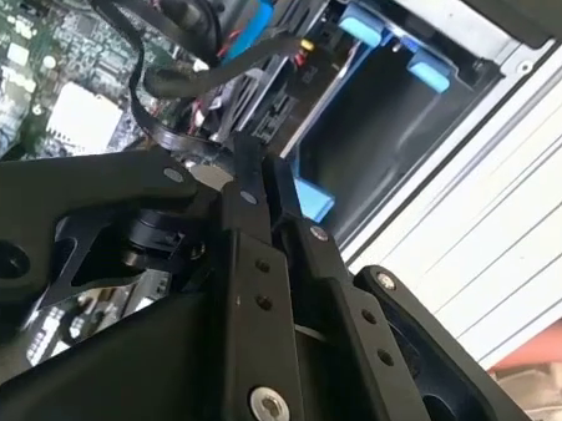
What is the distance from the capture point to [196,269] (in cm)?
10.9

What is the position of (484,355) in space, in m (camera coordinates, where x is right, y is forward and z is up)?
(0.198, 0.507, -0.142)

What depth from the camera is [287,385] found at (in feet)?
0.235

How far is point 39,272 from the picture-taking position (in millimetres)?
69

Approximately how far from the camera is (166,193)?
10.4cm

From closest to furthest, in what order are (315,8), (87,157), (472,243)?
(87,157) → (315,8) → (472,243)

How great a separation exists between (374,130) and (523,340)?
0.335 m

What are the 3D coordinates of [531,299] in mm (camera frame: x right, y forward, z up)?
(222, 461, -79)

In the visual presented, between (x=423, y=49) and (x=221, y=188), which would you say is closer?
(x=221, y=188)

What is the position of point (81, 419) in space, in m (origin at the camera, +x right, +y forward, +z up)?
(-0.024, 0.060, -0.026)

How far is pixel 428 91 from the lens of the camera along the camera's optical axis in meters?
0.235

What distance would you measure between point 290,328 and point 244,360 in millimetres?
14

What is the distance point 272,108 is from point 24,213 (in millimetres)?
144

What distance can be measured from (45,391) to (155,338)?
0.019m

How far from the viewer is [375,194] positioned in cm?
23.1

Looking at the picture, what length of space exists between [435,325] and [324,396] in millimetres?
39

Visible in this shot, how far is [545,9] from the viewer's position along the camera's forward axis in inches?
6.46

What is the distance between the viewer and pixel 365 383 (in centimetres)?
8.0

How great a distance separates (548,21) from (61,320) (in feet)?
1.374

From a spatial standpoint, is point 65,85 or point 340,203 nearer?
point 340,203

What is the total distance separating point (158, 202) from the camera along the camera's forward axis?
4.02 inches

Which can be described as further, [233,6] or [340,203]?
[233,6]

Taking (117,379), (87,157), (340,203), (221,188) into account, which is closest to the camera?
(117,379)
